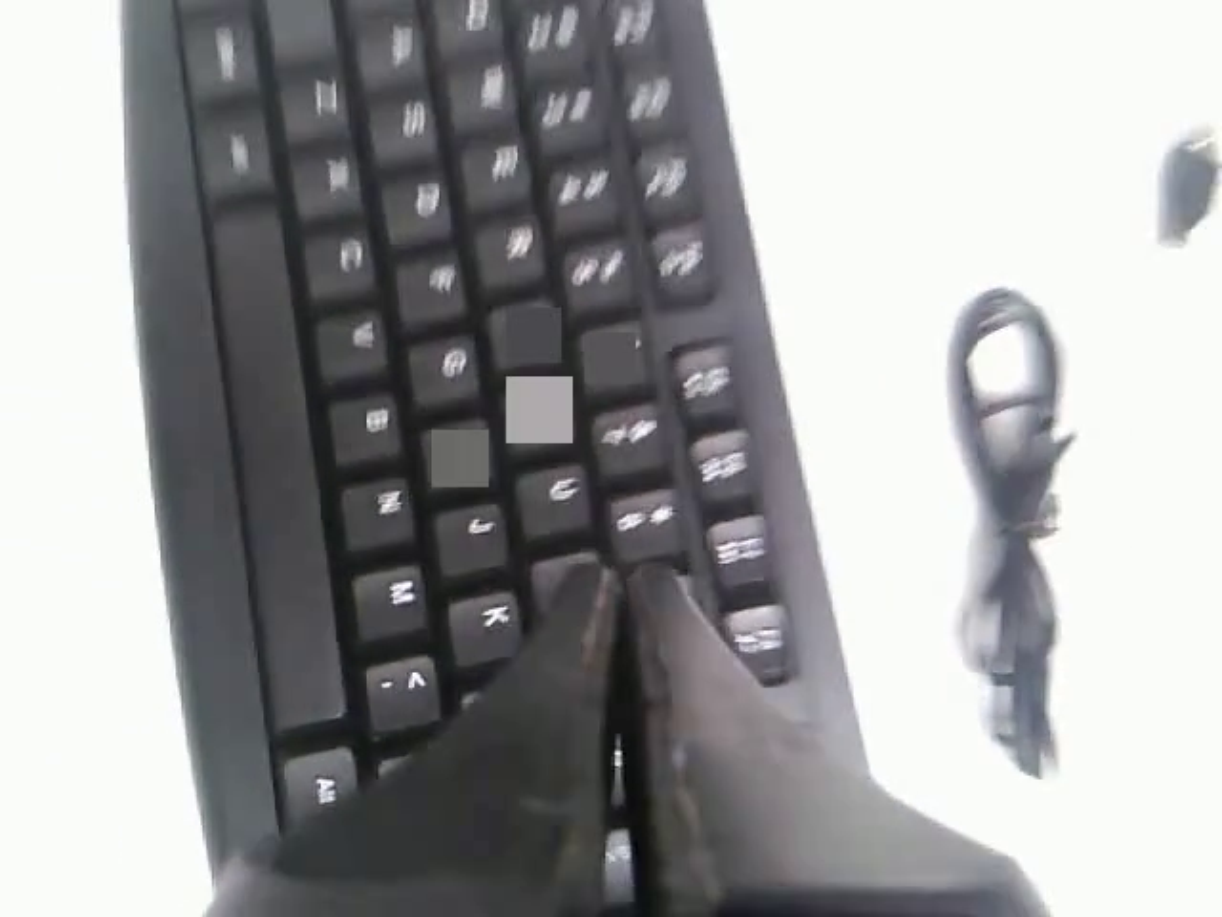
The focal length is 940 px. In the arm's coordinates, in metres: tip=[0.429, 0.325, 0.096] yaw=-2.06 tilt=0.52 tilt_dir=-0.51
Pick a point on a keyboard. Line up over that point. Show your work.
Keyboard: pixel (461, 362)
Going straight down, the gripper lands at: (601, 634)
Error right in the image ≈ -0.033 m
Error up in the image ≈ 0.060 m
Image right, in the arm's axes = (cos(yaw), sin(yaw)) = (cos(-2.06), sin(-2.06)) = (-0.470, -0.883)
Image up, in the arm's axes = (-sin(yaw), cos(yaw)) = (0.883, -0.470)
Move = error right * image right + error up * image up = -0.033 * (-0.470, -0.883) + 0.060 * (0.883, -0.470) = (0.068, 0.001) m
Target = tip + move = (0.429, 0.325) + (0.068, 0.001) = (0.497, 0.326) m
Distance to move = sqrt(0.068^2 + 0.001^2) = 0.068 m
Lined up before moving (within 0.02 m)? 0.068 >= 0.02, so no
